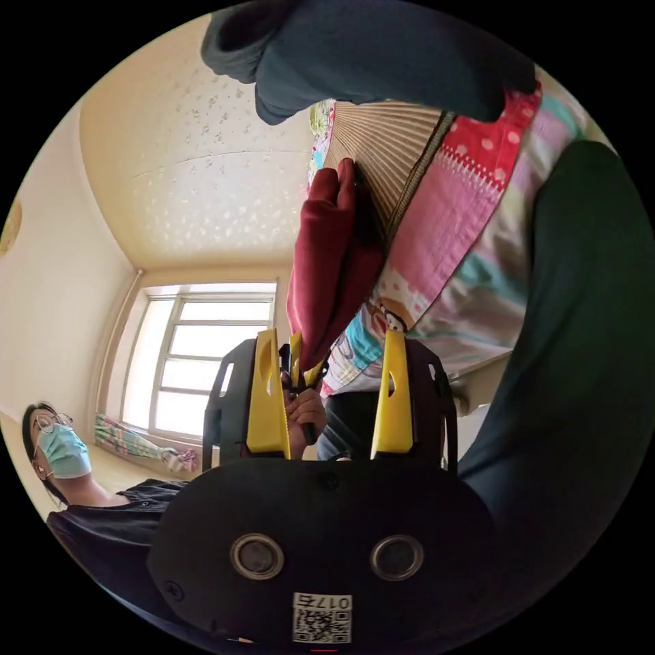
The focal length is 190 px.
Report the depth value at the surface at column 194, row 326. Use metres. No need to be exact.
In this image, the depth of the surface at column 194, row 326 is roughly 2.3 m.

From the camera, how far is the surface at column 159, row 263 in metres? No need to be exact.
The picture puts the surface at column 159, row 263 at a depth of 2.2 m.

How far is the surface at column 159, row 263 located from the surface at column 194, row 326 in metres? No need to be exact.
Taking depth into account, the surface at column 159, row 263 and the surface at column 194, row 326 are 1.2 m apart.

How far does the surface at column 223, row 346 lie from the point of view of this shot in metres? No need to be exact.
Along the camera's viewing axis, the surface at column 223, row 346 is 2.2 m out.

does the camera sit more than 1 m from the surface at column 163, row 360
Yes

